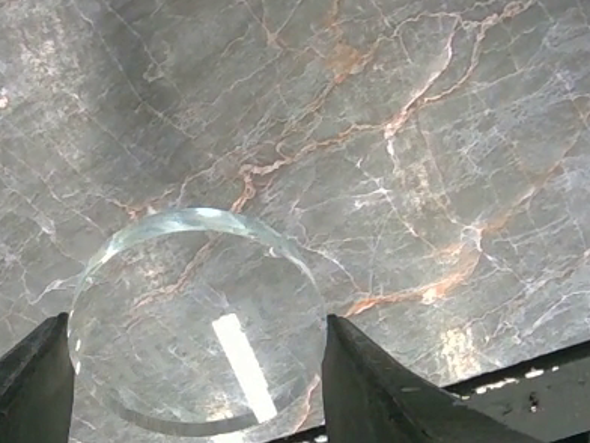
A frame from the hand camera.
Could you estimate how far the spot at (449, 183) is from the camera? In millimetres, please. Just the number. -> 229
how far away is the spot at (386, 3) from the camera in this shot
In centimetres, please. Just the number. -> 20.2
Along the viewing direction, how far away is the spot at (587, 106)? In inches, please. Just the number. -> 8.9
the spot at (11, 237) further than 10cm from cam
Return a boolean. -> True
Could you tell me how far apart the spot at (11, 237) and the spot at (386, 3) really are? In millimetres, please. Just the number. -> 140
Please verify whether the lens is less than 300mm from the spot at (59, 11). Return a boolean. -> True
